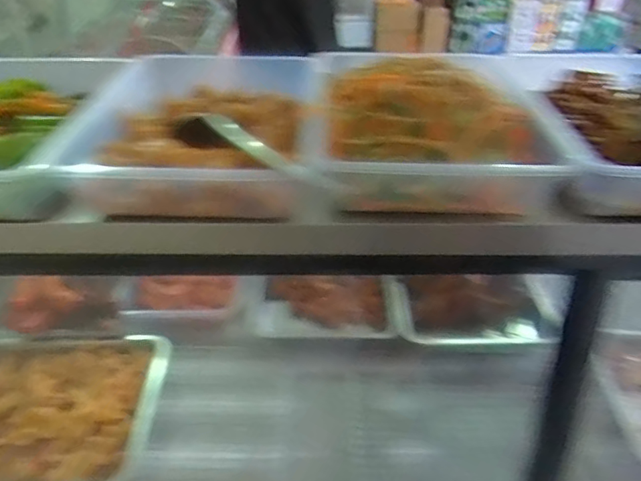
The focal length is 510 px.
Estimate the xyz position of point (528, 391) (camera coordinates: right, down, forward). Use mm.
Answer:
(360, 261, 881)

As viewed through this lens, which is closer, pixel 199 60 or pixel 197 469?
pixel 199 60

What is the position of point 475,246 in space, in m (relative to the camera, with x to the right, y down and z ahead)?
(0.150, 0.005, 0.491)

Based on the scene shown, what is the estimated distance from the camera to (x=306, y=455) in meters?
0.812

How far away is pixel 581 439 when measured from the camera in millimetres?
819

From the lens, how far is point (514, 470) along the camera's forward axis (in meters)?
0.776

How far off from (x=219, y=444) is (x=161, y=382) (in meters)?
0.151

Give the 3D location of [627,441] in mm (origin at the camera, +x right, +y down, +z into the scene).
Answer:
(492, 322, 816)

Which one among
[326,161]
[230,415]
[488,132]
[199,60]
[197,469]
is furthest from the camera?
[230,415]

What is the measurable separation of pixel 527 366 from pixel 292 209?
0.655 m

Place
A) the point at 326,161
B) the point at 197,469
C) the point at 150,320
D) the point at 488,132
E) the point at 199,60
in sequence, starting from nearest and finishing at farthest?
the point at 326,161 → the point at 488,132 → the point at 199,60 → the point at 197,469 → the point at 150,320

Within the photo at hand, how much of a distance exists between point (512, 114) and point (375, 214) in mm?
178

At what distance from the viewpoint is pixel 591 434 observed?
32.43 inches

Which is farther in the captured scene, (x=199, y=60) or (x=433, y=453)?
(x=433, y=453)

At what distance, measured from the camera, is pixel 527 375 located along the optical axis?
90.5 cm

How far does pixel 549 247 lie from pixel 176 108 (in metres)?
0.440

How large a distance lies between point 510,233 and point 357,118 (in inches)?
7.41

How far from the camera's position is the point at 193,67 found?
2.249 ft

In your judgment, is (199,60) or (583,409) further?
(583,409)

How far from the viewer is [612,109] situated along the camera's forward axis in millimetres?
542

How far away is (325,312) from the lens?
104.6cm

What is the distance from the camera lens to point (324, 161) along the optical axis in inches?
17.59

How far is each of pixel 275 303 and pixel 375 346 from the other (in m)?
0.221
